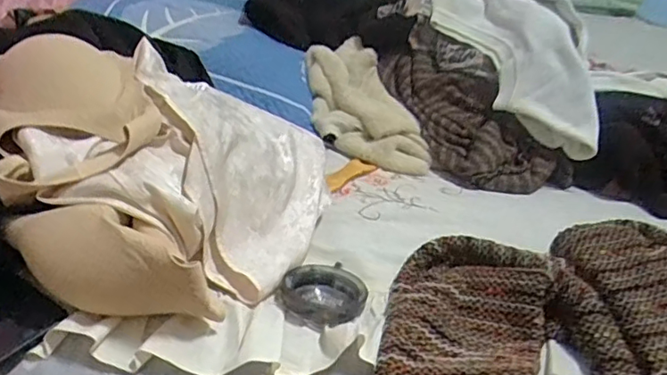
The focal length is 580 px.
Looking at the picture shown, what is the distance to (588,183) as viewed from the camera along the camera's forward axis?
83.7 centimetres

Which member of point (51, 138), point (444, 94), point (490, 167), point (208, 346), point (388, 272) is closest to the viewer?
point (208, 346)

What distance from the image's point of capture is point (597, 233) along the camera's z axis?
0.57 meters

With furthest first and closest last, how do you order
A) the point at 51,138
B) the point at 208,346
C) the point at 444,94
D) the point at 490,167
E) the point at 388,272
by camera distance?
1. the point at 444,94
2. the point at 490,167
3. the point at 388,272
4. the point at 51,138
5. the point at 208,346

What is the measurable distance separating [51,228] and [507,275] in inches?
14.98

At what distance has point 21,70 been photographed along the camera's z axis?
1.854 ft

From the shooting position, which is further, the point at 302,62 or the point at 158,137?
the point at 302,62

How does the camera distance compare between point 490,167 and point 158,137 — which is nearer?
point 158,137

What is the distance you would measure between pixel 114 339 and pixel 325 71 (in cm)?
60.0

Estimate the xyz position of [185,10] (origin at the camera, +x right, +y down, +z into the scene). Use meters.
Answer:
(-0.249, -0.299, 0.972)

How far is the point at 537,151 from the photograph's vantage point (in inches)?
33.38

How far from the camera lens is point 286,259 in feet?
1.74

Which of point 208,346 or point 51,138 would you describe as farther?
point 51,138

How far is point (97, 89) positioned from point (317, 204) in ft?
0.79

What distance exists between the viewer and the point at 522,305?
1.611 ft

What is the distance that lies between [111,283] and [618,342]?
0.41 metres

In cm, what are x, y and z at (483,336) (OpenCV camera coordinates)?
(12.8, 12.6, 49.0)

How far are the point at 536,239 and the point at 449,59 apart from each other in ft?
1.36

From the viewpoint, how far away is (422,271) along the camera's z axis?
1.792ft

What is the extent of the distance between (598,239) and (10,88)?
0.59 metres

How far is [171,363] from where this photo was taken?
16.84 inches

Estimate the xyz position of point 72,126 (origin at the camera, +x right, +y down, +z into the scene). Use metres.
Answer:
(-0.241, -0.056, 0.531)

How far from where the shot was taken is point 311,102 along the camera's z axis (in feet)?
2.83
